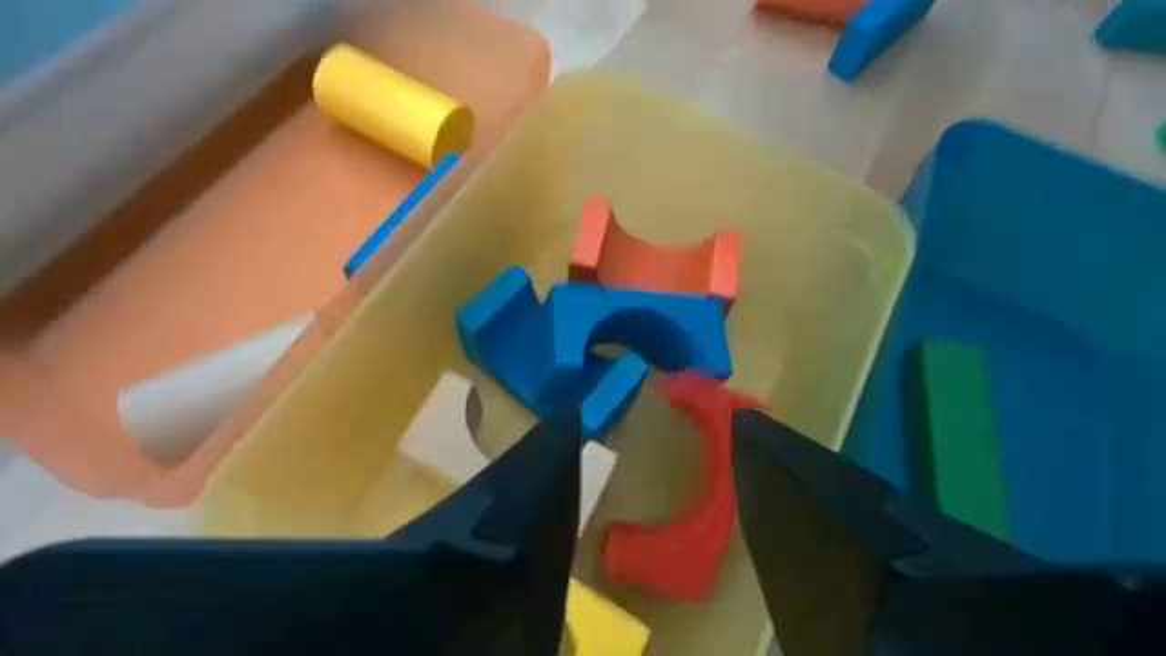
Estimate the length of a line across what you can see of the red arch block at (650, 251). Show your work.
Real span ≈ 6.0 cm
Opposite edges: (576, 237), (739, 268)
Span in pixels = √((739 − 576)² + (268 − 237)²) = 166 px
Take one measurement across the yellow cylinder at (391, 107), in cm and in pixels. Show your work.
Real span ≈ 2.7 cm
Opposite edges: (375, 139), (407, 78)
Span in pixels = √((407 − 375)² + (139 − 78)²) = 69 px
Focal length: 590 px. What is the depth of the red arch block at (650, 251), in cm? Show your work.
Distance from the camera = focal length × real span ÷ span in pixels = 590 × 6.0 ÷ 166 = 21.3 cm
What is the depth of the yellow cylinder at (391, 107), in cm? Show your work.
Distance from the camera = focal length × real span ÷ span in pixels = 590 × 2.7 ÷ 69 = 23.1 cm
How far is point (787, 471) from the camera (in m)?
0.079
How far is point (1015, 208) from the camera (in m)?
0.221
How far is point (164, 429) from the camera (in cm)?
17.4
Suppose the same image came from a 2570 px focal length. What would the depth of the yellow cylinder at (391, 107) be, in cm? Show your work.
Distance from the camera = focal length × real span ÷ span in pixels = 2570 × 2.7 ÷ 69 = 100.6 cm
